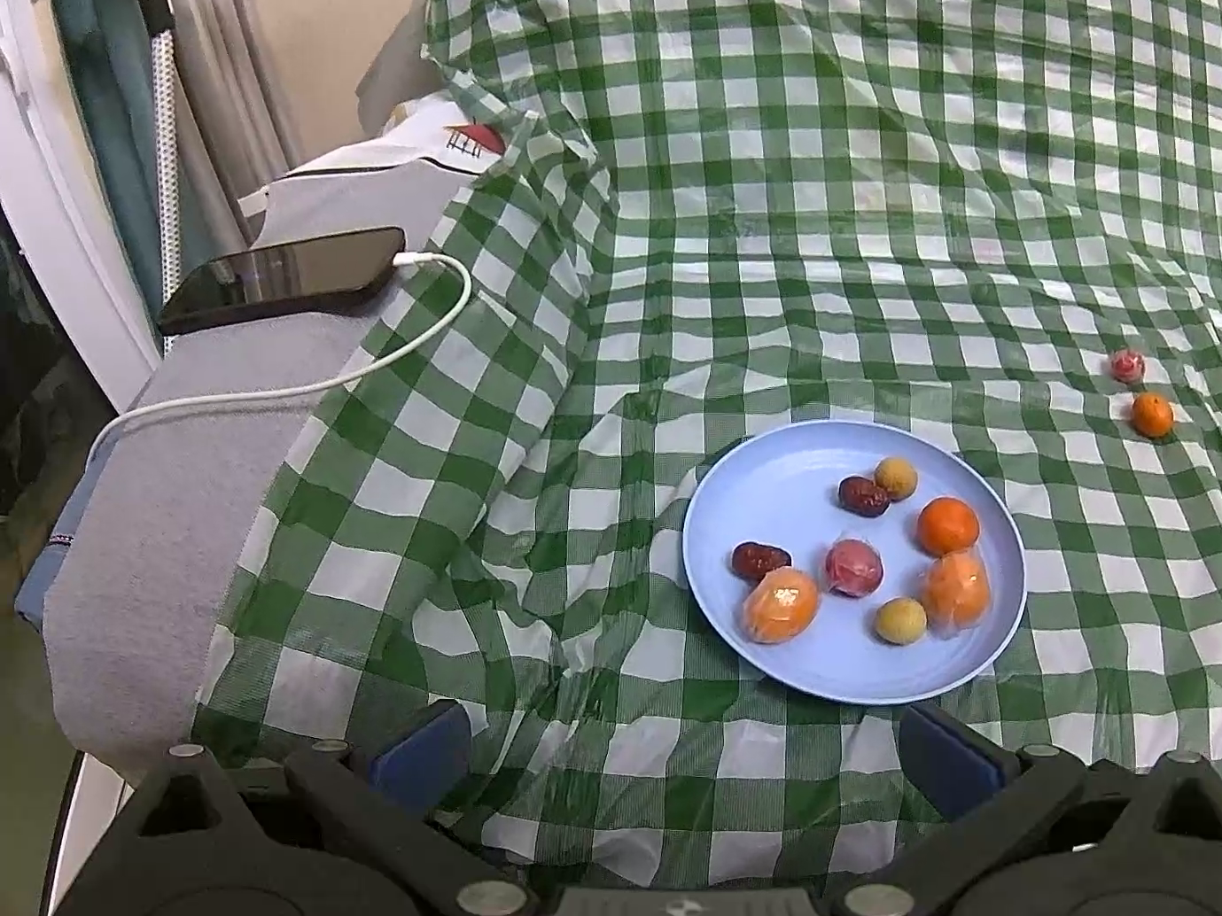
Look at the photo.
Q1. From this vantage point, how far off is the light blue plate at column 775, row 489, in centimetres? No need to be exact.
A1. 41cm

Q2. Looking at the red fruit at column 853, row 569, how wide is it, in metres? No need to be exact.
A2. 0.03m

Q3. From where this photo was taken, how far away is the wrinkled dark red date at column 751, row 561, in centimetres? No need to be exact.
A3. 36cm

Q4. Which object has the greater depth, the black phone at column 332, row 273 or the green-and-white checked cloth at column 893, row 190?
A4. the green-and-white checked cloth

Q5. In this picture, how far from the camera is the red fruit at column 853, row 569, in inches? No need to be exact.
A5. 14in

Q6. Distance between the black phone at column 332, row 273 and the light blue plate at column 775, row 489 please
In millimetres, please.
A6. 300mm

